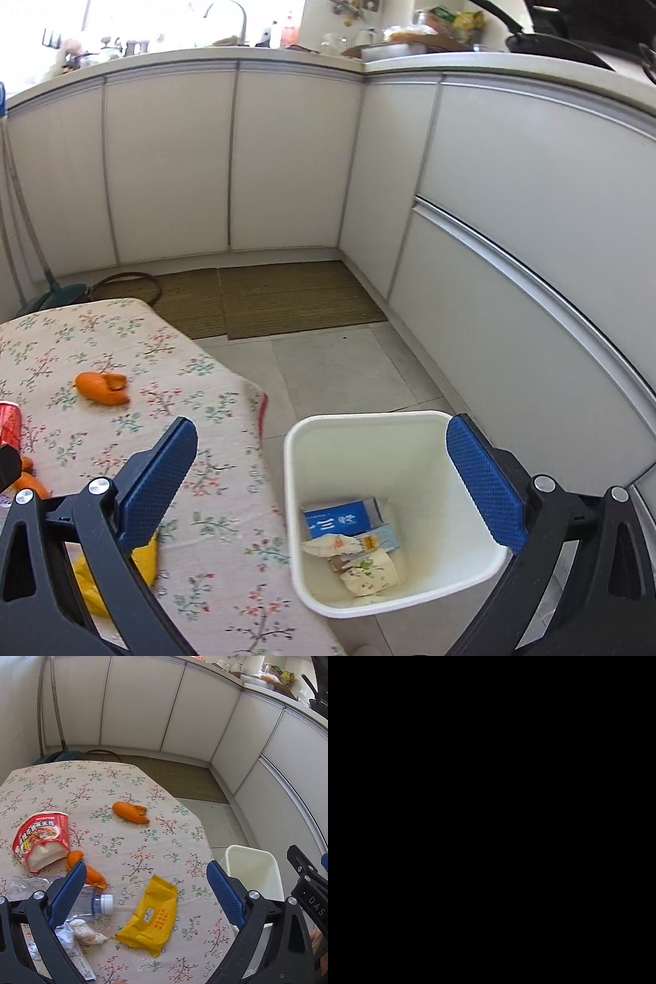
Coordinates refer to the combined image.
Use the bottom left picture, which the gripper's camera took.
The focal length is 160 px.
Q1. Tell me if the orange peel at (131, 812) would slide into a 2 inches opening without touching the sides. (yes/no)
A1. yes

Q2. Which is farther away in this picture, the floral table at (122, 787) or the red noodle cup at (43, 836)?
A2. the floral table

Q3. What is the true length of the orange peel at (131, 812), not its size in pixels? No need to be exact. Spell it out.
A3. three inches

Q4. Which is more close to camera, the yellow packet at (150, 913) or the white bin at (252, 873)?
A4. the yellow packet

